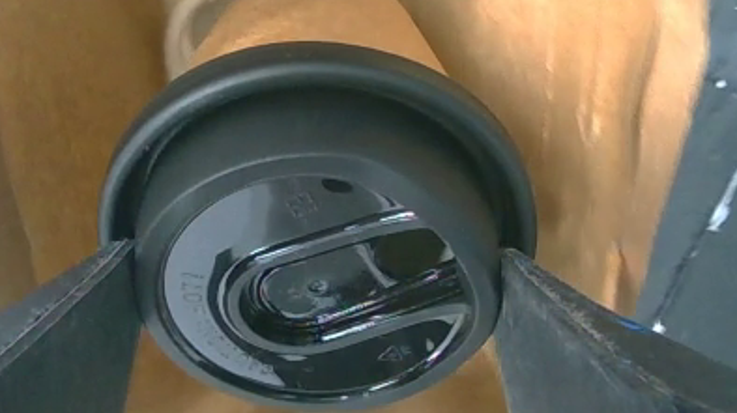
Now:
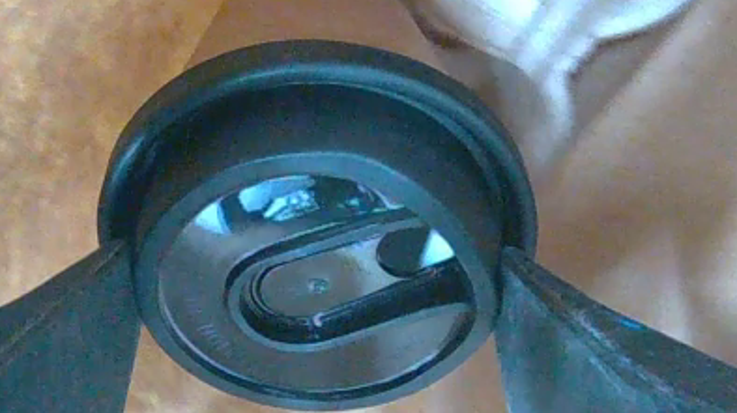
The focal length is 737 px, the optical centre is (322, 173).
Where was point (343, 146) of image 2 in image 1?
moved
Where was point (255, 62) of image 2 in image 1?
moved
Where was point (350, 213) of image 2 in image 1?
moved
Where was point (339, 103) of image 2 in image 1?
moved
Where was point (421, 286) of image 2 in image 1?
moved
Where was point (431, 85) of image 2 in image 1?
moved
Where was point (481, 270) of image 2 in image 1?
moved
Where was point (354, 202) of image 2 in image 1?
moved
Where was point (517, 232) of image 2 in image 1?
on the gripper
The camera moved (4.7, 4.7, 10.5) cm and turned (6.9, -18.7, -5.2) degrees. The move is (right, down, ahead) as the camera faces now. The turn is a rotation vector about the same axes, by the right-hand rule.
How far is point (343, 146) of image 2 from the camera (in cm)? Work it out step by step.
Same point in image 1: it moved, so can't triangulate
Depth by eye ≈ 11.8 cm
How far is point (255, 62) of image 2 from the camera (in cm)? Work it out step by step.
Same point in image 1: it moved, so can't triangulate
Depth by eye ≈ 12.7 cm
